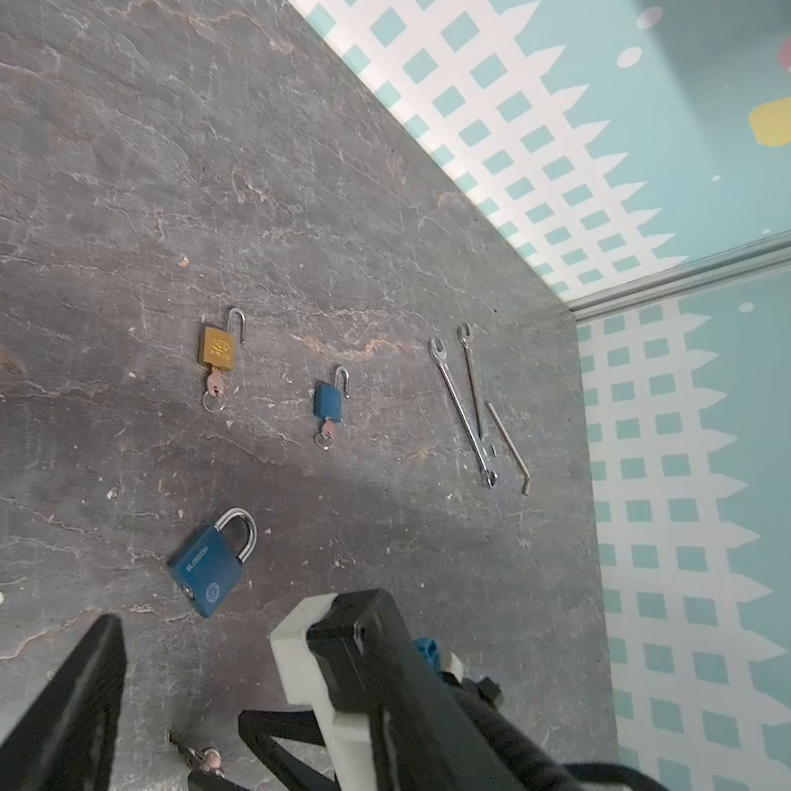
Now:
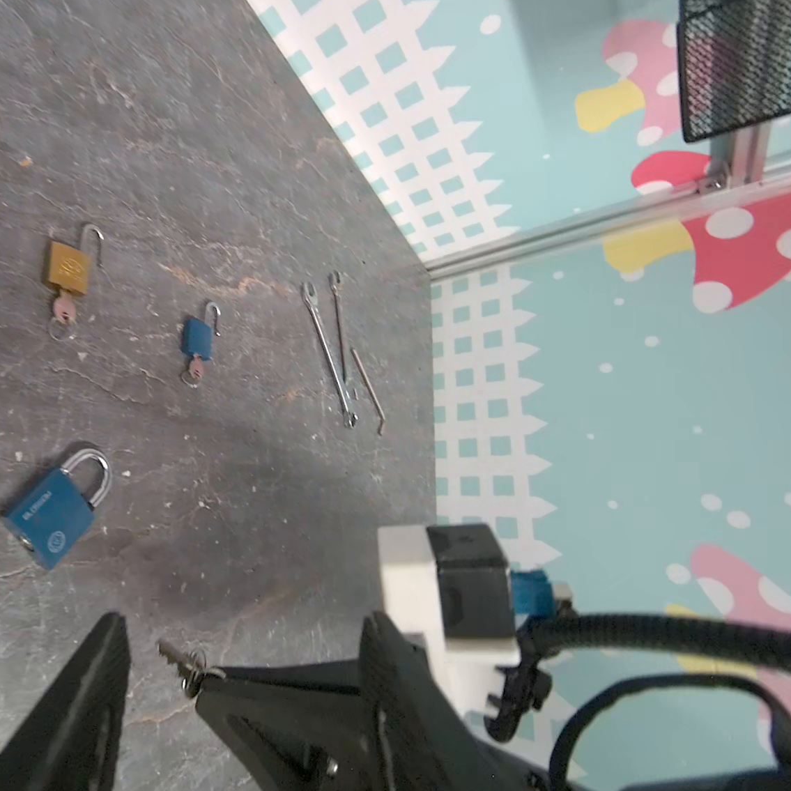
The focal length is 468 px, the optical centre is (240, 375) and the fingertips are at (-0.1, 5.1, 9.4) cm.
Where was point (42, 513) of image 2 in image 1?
[201, 565]
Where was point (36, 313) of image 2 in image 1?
[193, 388]
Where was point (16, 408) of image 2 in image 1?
[178, 471]
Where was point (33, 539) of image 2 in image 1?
[194, 588]
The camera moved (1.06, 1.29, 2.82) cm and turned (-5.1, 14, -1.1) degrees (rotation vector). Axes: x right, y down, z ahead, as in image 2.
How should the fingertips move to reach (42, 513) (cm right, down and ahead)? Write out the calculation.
Match in image 1: (201, 565)
Lens distortion: small
Without the rotation = (201, 565) rotated by (5.1, -14, 1.1) degrees = (81, 524)
Parallax in x = 81 - 42 = 39 px
Pixels from centre = 81 - 240 = -159 px
Depth = (focal length × move right - pixels from centre × move ahead) / parallax = (468 × 1.06 - (-159) × 2.82) / 39 = (496.08 - (-448.38)) / 39 = 944.46 / 39 = 24.2 cm
Right of the camera ≈ -10.3 cm
Down from the camera ≈ 6.7 cm
From the fingertips = (right, down, depth) - fingertips = (-10.3, 6.7, 24.2) - (-0.1, 5.1, 9.4) = (-10.2, 1.6, 14.8) cm
Between the fingers? no
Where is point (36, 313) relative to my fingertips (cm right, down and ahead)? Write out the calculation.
Match in image 1: (193, 388)
Lens distortion: small
Without the rotation = (193, 388) rotated by (5.1, -14, 1.1) degrees = (72, 344)
Parallax in x = 72 - 36 = 36 px
Pixels from centre = 72 - 240 = -168 px
Depth = (focal length × move right - pixels from centre × move ahead) / parallax = (468 × 1.06 - (-168) × 2.82) / 36 = (496.08 - (-473.76)) / 36 = 969.84 / 36 = 26.9 cm
Right of the camera ≈ -11.8 cm
Down from the camera ≈ -3.4 cm
From the fingertips = (right, down, depth) - fingertips = (-11.8, -3.4, 26.9) - (-0.1, 5.1, 9.4) = (-11.7, -8.5, 17.5) cm
Between the fingers? no
